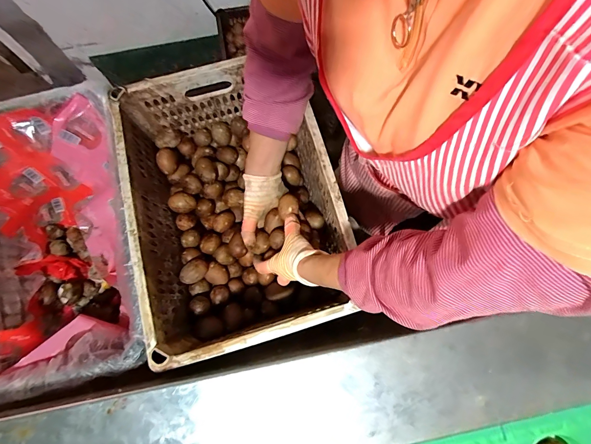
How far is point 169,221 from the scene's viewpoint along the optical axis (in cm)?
57.3

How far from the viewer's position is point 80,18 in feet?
3.52

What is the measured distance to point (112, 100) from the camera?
49.2 cm

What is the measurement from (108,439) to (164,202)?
362mm

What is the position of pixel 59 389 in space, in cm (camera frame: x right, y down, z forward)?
(-31.3, 22.2, 41.1)

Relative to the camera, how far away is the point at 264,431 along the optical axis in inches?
14.36

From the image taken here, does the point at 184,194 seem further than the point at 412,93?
Yes

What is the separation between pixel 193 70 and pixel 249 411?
0.50 meters

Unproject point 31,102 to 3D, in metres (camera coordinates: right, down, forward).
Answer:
(-0.429, -0.194, 0.501)

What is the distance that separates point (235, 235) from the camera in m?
0.57

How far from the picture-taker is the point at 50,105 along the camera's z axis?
50.2 centimetres

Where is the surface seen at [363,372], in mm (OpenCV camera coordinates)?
(82, 181, 373)

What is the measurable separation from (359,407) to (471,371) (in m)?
0.14

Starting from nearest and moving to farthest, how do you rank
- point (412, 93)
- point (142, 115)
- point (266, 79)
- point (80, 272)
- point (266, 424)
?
point (412, 93)
point (266, 424)
point (266, 79)
point (142, 115)
point (80, 272)

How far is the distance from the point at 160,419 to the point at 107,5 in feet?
4.50

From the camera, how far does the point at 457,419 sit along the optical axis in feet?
1.17

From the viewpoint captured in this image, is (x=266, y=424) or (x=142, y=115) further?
(x=142, y=115)

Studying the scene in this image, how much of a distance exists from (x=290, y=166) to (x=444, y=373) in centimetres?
41.7

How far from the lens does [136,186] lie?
0.48 meters

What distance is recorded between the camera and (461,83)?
17.7 cm

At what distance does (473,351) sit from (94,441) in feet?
1.49

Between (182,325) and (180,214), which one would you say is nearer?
(182,325)

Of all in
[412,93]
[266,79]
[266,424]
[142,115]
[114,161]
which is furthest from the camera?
[142,115]
